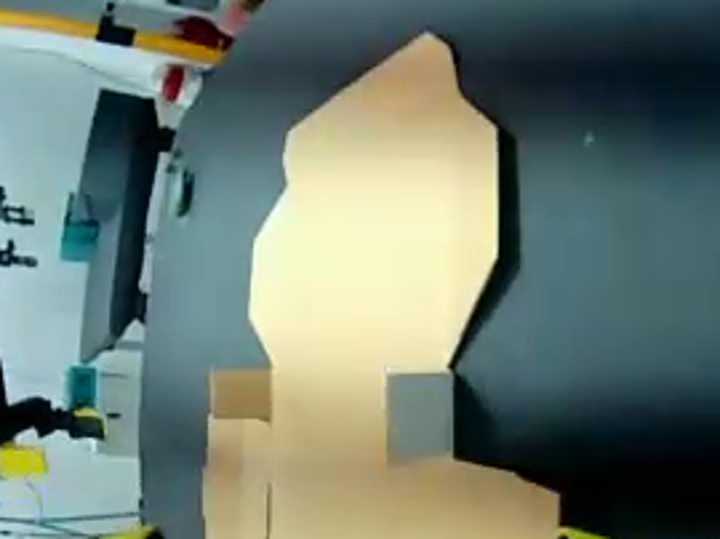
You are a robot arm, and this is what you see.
distance pixel (329, 516) and pixel (428, 364)
Give it in mm. No need to be exact. Tell me briefly.
The real-world distance between pixel (329, 516) and pixel (428, 364) is approximately 125mm.
distance pixel (113, 222) and pixel (521, 236)
Give it in mm. No need to be exact. Tell me briefly.
The real-world distance between pixel (113, 222) and pixel (521, 236) is approximately 1522mm.
distance pixel (100, 260) and pixel (254, 268)
Give it in mm. No need to be exact. Tell me briefly.
The real-world distance between pixel (100, 260) and pixel (254, 268) is approximately 1560mm.
Please tell me the depth of pixel (113, 222) as seen from the camera. Give it in mm. No need to be exact. Tell me briefly.
The scene depth at pixel (113, 222) is 1522mm.
